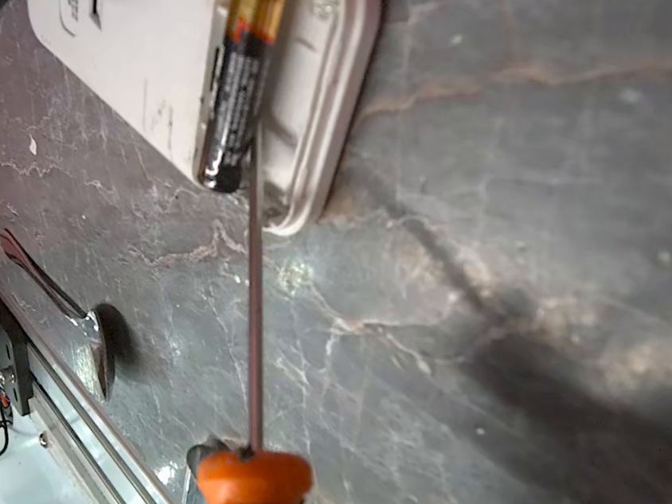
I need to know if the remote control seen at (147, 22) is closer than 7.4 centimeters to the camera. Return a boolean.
False

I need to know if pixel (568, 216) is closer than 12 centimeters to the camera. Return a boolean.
True

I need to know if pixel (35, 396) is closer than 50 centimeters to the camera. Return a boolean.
True

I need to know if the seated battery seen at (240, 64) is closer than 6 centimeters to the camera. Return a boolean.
False

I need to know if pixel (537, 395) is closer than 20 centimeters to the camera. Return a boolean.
True

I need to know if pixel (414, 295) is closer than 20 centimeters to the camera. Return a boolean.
True

